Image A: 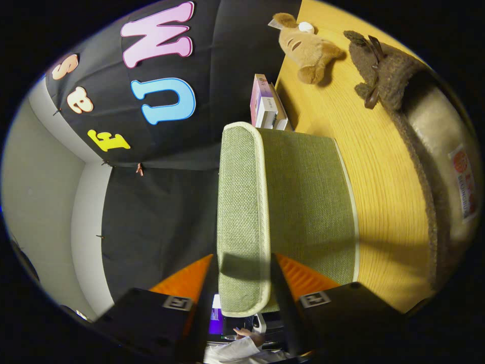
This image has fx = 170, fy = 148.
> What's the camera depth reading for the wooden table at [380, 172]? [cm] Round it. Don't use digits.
Fourteen centimetres.
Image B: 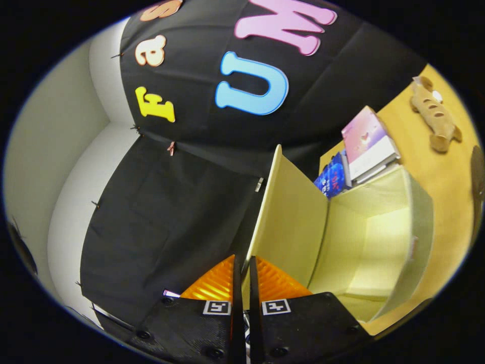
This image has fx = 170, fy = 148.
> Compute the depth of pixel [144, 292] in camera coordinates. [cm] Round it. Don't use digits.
Seventy-two centimetres.
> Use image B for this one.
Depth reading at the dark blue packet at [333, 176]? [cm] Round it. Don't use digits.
Fifty-four centimetres.
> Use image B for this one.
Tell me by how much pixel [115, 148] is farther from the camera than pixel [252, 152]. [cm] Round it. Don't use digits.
Seventeen centimetres.
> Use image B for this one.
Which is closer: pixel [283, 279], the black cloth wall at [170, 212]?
Pixel [283, 279].
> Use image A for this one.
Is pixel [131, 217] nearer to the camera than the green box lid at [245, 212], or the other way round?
The green box lid at [245, 212].
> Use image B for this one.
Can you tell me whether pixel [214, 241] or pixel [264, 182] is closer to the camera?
Pixel [214, 241].
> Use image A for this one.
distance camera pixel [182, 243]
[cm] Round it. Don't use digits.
One hundred four centimetres.
